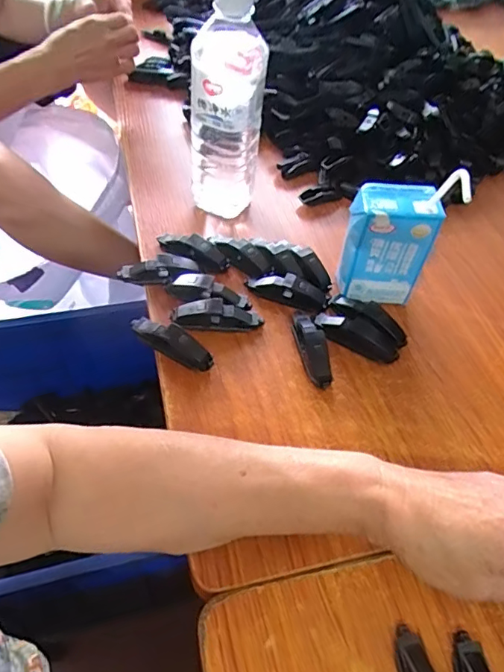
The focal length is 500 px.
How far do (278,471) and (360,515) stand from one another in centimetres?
5.5

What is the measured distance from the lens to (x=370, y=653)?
0.986ft

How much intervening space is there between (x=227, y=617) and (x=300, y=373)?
19.3cm

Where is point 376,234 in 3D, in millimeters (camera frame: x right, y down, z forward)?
(105, -86, 428)

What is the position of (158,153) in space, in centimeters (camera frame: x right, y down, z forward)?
(-11.9, -23.2, 64.2)

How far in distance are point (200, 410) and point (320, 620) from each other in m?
0.168

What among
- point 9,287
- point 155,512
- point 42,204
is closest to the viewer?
point 155,512

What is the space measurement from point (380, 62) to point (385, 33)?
1.72 inches

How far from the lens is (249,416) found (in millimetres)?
398

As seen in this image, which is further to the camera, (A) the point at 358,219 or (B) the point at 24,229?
(B) the point at 24,229

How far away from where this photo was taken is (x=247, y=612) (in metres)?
0.308

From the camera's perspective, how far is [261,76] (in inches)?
17.91

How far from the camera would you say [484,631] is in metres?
0.313

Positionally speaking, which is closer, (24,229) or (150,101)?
(24,229)

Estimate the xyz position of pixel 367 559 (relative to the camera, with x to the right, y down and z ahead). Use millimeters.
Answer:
(77, 149, 335)

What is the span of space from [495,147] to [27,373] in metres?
0.795

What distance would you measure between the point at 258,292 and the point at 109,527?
25.4 centimetres

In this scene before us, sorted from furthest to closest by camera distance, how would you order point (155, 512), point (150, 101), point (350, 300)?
point (150, 101), point (350, 300), point (155, 512)

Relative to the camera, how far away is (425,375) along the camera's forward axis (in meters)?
0.438

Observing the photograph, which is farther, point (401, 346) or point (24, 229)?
point (24, 229)

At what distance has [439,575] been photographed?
0.294 metres

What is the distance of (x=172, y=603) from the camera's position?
31.12 inches

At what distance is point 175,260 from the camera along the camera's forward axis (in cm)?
47.9
